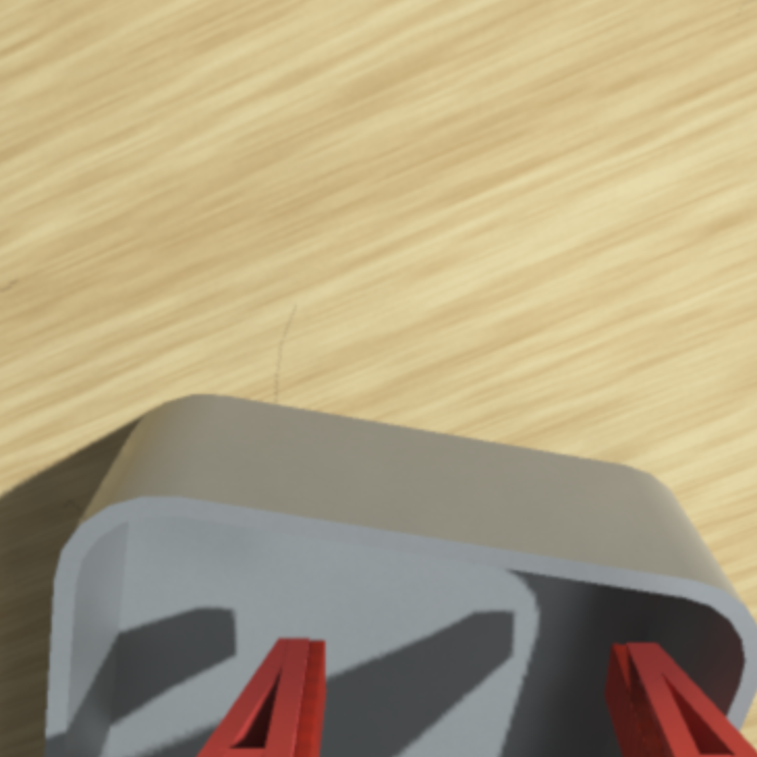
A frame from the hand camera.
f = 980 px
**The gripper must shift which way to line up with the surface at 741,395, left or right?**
Right.

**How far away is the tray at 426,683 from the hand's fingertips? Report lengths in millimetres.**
28 mm.

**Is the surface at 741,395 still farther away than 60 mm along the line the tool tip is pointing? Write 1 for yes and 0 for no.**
0

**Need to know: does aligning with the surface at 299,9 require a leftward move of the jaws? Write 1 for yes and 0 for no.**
1

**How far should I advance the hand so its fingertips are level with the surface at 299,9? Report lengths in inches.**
1.0 in.

